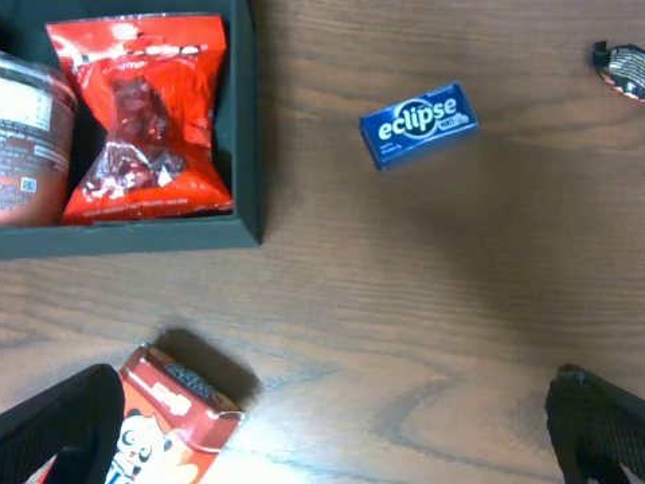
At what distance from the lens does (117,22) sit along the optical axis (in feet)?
0.966

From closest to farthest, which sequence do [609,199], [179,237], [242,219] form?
[242,219] → [179,237] → [609,199]

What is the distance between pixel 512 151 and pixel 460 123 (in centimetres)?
5.4

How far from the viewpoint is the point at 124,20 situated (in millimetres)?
295

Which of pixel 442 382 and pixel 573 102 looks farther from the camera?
pixel 573 102

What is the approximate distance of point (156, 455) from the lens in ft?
0.791

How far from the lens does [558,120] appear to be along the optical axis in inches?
13.07

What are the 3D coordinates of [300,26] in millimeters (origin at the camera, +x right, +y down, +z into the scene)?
(-17, -172, 346)

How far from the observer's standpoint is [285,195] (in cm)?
31.8

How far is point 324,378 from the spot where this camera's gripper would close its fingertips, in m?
0.205

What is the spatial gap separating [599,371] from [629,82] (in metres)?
0.217

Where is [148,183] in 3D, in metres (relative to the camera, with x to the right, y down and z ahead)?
(-0.105, -0.035, 0.266)

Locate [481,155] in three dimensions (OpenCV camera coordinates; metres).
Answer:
(0.120, -0.065, 0.325)

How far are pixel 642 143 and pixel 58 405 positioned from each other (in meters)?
0.402

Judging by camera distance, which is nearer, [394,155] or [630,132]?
[394,155]

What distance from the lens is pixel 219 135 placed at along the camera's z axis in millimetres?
322

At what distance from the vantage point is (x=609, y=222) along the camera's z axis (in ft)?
1.035

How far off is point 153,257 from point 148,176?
6.7 centimetres

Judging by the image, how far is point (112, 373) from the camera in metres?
0.089

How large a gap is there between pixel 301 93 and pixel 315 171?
64 mm

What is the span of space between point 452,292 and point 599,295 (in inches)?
4.22

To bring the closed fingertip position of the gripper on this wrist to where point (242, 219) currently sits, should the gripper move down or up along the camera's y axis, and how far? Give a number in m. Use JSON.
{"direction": "up", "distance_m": 0.046}

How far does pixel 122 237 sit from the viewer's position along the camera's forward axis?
0.822ft

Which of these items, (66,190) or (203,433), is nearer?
(203,433)

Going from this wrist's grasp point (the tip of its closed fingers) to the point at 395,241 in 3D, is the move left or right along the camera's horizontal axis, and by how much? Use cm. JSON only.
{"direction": "right", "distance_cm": 5.0}

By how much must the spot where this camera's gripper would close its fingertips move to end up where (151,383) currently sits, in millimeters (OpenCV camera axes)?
(-100, 47, 156)

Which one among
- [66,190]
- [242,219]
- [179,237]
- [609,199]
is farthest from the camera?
[609,199]
